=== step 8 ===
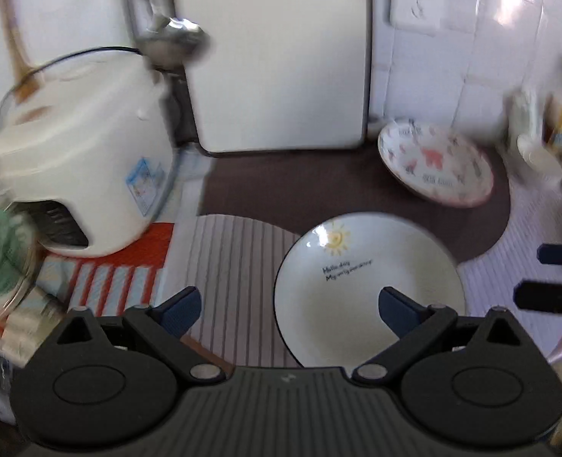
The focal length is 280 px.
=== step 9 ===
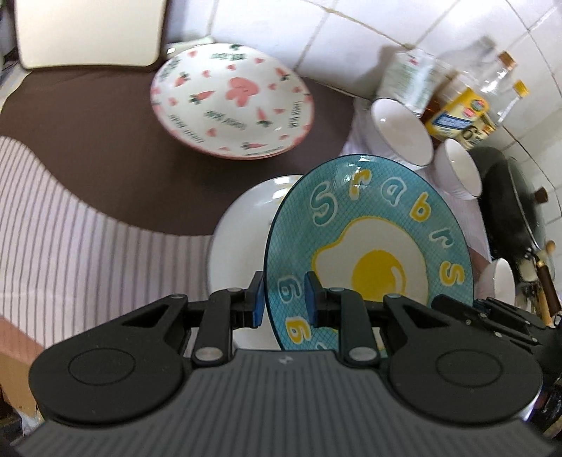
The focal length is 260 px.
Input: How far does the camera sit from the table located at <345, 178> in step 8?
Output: Along the camera's viewing axis, the table located at <345, 178> in step 8 is 39.4cm out.
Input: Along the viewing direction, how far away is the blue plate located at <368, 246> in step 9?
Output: The distance from the camera to the blue plate located at <368, 246> in step 9 is 20.1cm.
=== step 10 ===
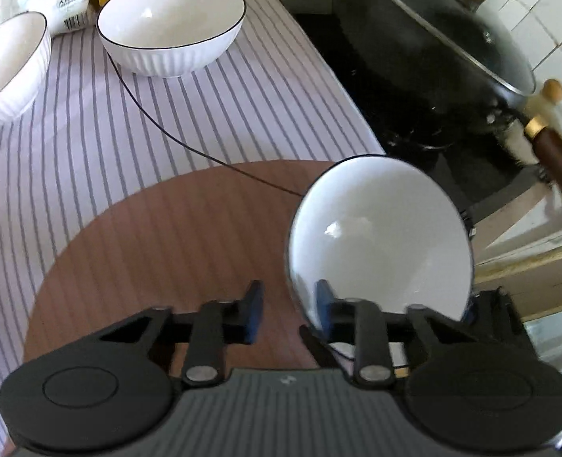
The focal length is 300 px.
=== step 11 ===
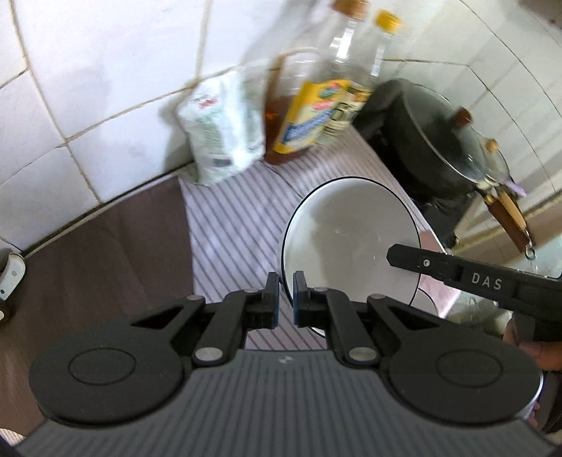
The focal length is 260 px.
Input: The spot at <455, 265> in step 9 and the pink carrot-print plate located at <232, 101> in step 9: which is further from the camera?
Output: Depth comparison of the spot at <455, 265> in step 9 and the pink carrot-print plate located at <232, 101> in step 9: the farther is the pink carrot-print plate located at <232, 101> in step 9.
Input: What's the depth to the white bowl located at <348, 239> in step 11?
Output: The camera depth at the white bowl located at <348, 239> in step 11 is 18.6cm.
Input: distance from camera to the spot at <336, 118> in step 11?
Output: The camera is separated from the spot at <336, 118> in step 11 by 36.2cm.
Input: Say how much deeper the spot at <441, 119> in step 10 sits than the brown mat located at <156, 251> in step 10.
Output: From the camera, the spot at <441, 119> in step 10 is more distant than the brown mat located at <156, 251> in step 10 by 6.8cm.
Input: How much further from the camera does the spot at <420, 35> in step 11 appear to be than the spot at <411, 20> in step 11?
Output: Along the depth axis, the spot at <420, 35> in step 11 lies beyond the spot at <411, 20> in step 11 by 5.7cm.
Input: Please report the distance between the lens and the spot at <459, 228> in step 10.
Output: The spot at <459, 228> in step 10 lies at roughly 15.1cm from the camera.
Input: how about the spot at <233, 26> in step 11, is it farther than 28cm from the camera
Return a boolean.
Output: False
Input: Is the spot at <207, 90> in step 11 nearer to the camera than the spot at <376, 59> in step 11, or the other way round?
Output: Of the spot at <376, 59> in step 11 and the spot at <207, 90> in step 11, the one in front from the camera's view is the spot at <207, 90> in step 11.
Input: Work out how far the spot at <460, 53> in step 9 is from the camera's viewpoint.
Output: From the lens, the spot at <460, 53> in step 9 is about 27.6cm away.
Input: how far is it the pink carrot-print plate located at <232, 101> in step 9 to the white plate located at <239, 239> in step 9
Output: A straight line from the pink carrot-print plate located at <232, 101> in step 9 to the white plate located at <239, 239> in step 9 would be 17.4cm long.
